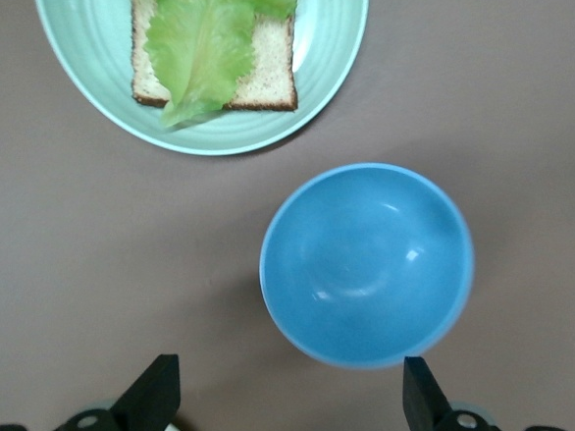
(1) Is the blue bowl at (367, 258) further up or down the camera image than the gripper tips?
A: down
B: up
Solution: B
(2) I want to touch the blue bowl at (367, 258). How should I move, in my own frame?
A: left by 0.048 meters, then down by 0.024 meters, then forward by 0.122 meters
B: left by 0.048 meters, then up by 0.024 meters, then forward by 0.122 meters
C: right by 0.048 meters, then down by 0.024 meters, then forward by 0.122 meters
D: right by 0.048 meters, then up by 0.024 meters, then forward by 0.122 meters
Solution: D
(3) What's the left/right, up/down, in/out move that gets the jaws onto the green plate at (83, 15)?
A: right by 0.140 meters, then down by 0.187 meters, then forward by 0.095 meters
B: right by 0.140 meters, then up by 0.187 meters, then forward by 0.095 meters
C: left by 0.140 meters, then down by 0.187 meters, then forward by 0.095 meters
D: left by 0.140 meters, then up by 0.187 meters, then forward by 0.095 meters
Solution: D
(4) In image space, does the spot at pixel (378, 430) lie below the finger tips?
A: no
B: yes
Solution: B
